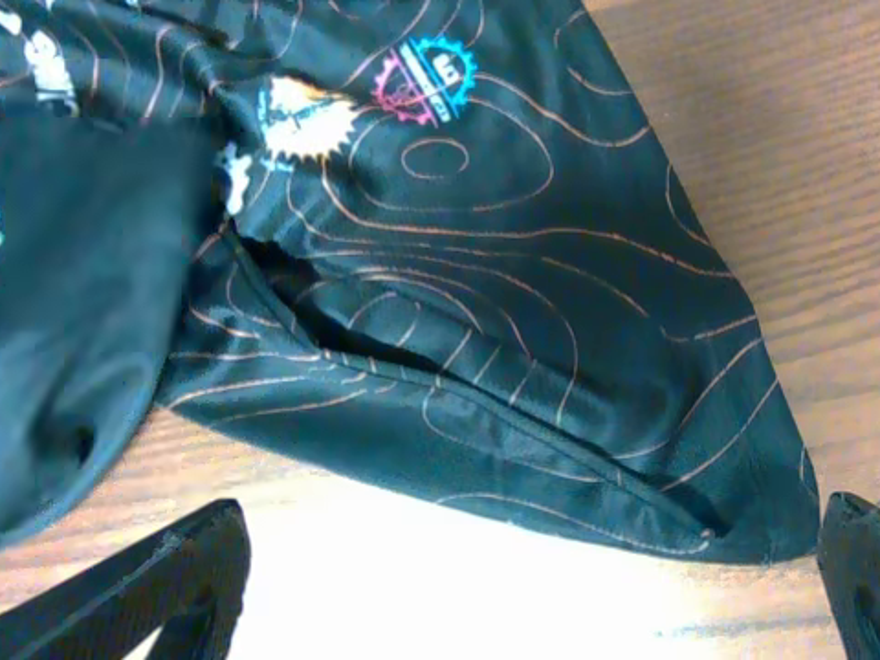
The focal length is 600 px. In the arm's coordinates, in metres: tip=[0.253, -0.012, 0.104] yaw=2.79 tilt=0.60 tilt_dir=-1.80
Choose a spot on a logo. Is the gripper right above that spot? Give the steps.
Logo: at (426, 79)
Spot straight below the gripper: (555, 483)
Offset right in the image ≈ -0.049 m
Offset up in the image ≈ 0.152 m
Image right, in the arm's axes = (cos(yaw), sin(yaw)) = (cos(2.79), sin(2.79)) = (-0.939, 0.344)
Image up, in the arm's axes = (-sin(yaw), cos(yaw)) = (-0.344, -0.939)
Move = offset right × image right + offset up × image up = -0.049 × (-0.939, 0.344) + 0.152 × (-0.344, -0.939) = (-0.006, -0.160) m
New position = tip + move = (0.253, -0.012) + (-0.006, -0.160) = (0.247, -0.172) m
Distance to move = √((-0.006)² + (-0.160)²) = 0.160 m
Lined up (within 0.02 m)? 0.160 ≥ 0.02, so no
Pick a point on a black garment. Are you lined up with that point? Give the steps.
Black garment: at (470, 332)
Spot straight below the gripper: (555, 483)
Offset right in the image ≈ -0.030 m
Offset up in the image ≈ 0.054 m
Image right, in the arm's axes = (cos(yaw), sin(yaw)) = (cos(2.79), sin(2.79)) = (-0.939, 0.344)
Image up, in the arm's axes = (-sin(yaw), cos(yaw)) = (-0.344, -0.939)
Move = offset right × image right + offset up × image up = -0.030 × (-0.939, 0.344) + 0.054 × (-0.344, -0.939) = (0.010, -0.061) m
New position = tip + move = (0.253, -0.012) + (0.010, -0.061) = (0.263, -0.073) m
Distance to move = √(0.010² + (-0.061)²) = 0.062 m
Lined up (within 0.02 m)? 0.062 ≥ 0.02, so no
